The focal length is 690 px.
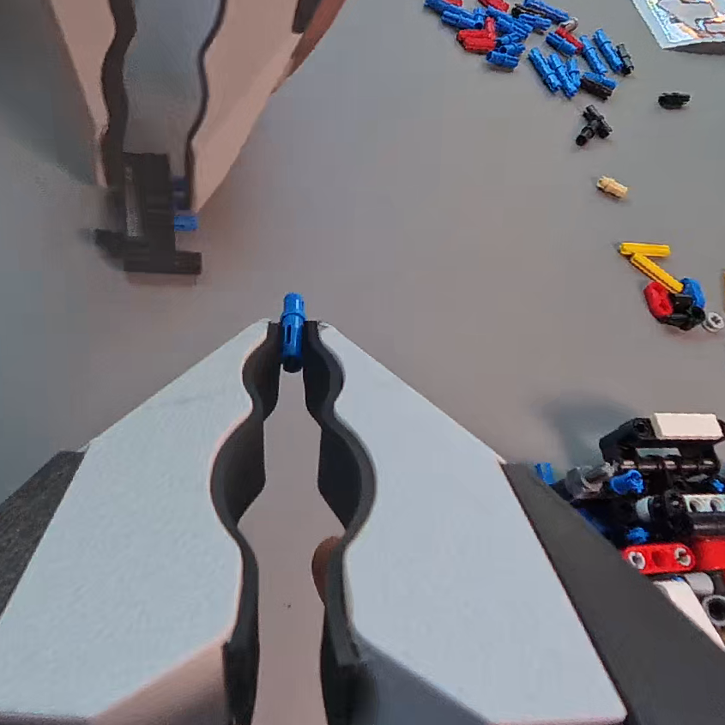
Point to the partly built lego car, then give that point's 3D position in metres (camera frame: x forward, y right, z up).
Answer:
(723, 538), at (0.211, 0.103, -0.052)

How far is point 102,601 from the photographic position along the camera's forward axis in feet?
0.233

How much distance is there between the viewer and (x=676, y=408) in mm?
270

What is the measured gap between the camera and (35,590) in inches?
2.80

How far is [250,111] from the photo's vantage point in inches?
7.94

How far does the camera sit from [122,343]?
0.660ft

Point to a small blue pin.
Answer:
(292, 331)

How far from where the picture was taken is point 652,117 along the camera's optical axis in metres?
0.357

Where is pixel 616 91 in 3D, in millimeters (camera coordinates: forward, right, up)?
(357, 120, 131)

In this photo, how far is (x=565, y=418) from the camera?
24.9cm

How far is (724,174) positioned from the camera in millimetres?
355
